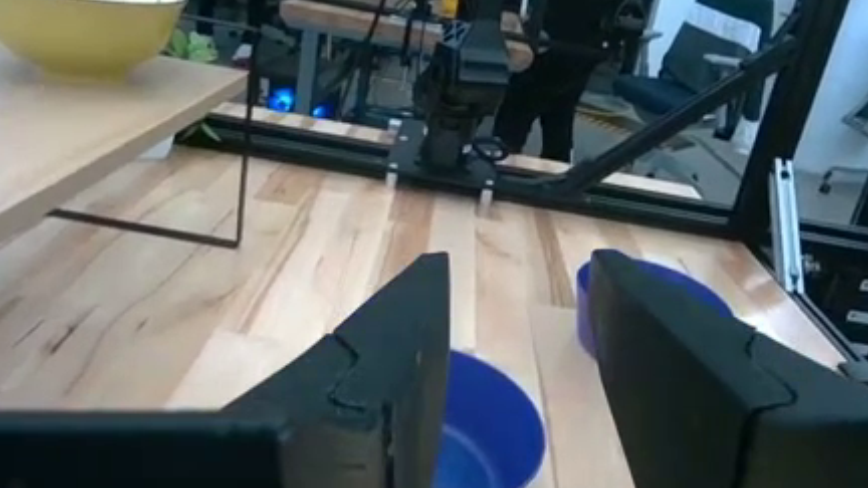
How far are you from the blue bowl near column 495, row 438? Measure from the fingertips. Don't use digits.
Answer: Twenty-nine centimetres.
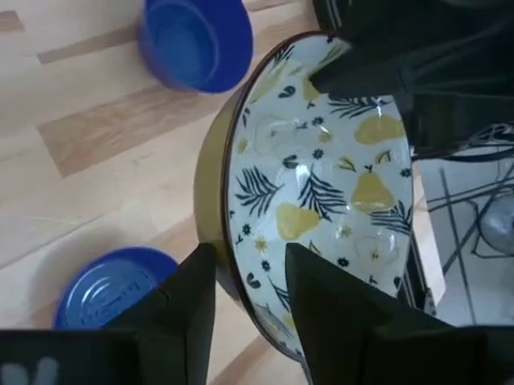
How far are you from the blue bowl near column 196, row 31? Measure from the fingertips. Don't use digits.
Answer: Thirty-one centimetres.
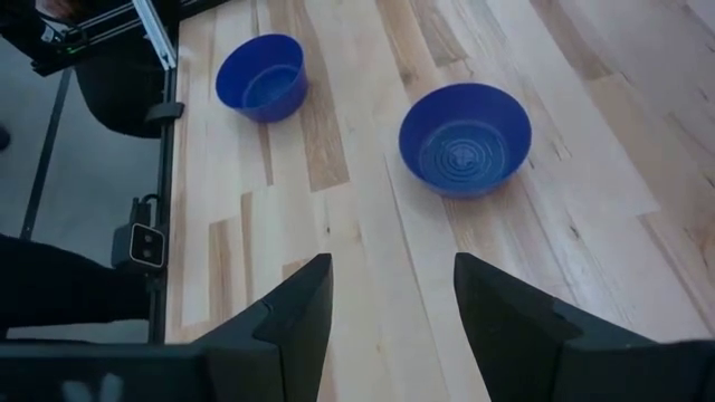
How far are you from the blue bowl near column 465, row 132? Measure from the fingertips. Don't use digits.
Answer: Thirty centimetres.
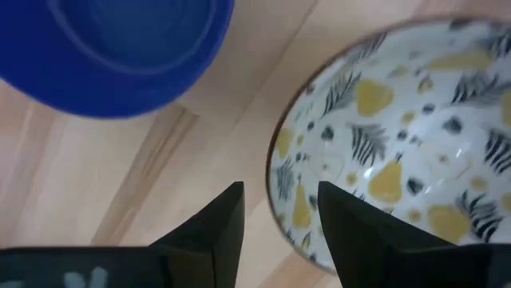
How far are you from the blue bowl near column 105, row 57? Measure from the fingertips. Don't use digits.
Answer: Twelve centimetres.
